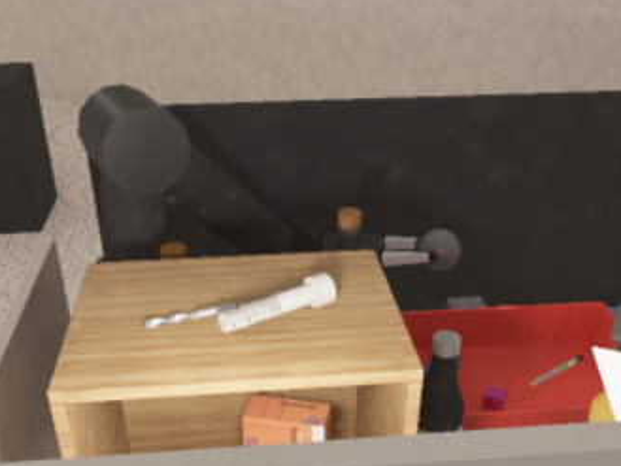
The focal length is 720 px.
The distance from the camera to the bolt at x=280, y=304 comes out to 67.7 cm.
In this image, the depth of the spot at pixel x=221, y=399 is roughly 88.7 cm.
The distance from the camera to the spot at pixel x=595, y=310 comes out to 118.1 cm.
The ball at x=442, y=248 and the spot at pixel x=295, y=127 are 35.1 cm apart.
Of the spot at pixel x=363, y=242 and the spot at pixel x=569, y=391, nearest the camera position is the spot at pixel x=569, y=391.
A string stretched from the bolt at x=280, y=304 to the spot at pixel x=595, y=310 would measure 70.7 cm.
